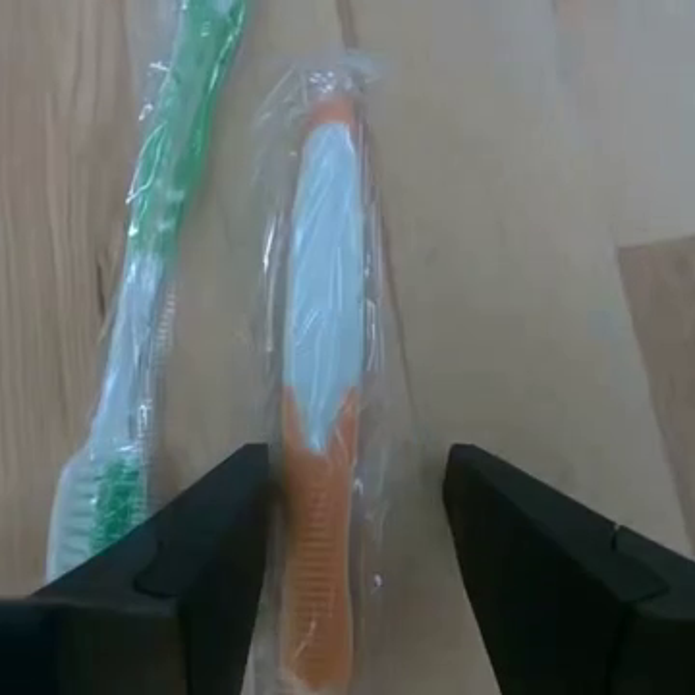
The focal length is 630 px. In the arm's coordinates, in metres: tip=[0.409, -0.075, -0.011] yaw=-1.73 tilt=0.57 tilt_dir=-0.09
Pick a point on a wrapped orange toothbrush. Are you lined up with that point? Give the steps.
Wrapped orange toothbrush: pixel (319, 367)
Going straight down, the gripper lands at: (370, 462)
Error right in the picture ≈ -0.009 m
Error up in the picture ≈ 0.016 m
Picture right, in the arm's axes = (cos(yaw), sin(yaw)) = (cos(-1.73), sin(-1.73)) = (-0.159, -0.987)
Picture up, in the arm's axes = (-sin(yaw), cos(yaw)) = (0.987, -0.159)
Move = error right · picture right + error up · picture up = -0.009 · (-0.159, -0.987) + 0.016 · (0.987, -0.159) = (0.017, 0.006) m
Target = tip + move = (0.409, -0.075) + (0.017, 0.006) = (0.426, -0.069) m
Length of the move = √(0.017² + 0.006²) = 0.018 m
Lined up (within 0.02 m)? 0.018 < 0.02, so yes
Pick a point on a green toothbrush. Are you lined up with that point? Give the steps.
Green toothbrush: pixel (151, 307)
Going straight down, the gripper lands at: (370, 462)
Error right in the picture ≈ -0.039 m
Error up in the picture ≈ 0.027 m
Picture right, in the arm's axes = (cos(yaw), sin(yaw)) = (cos(-1.73), sin(-1.73)) = (-0.159, -0.987)
Picture up, in the arm's axes = (-sin(yaw), cos(yaw)) = (0.987, -0.159)
Move = error right · picture right + error up · picture up = -0.039 · (-0.159, -0.987) + 0.027 · (0.987, -0.159) = (0.033, 0.034) m
Target = tip + move = (0.409, -0.075) + (0.033, 0.034) = (0.442, -0.041) m
Length of the move = √(0.033² + 0.034²) = 0.047 m
Lined up (within 0.02 m)? 0.047 ≥ 0.02, so no
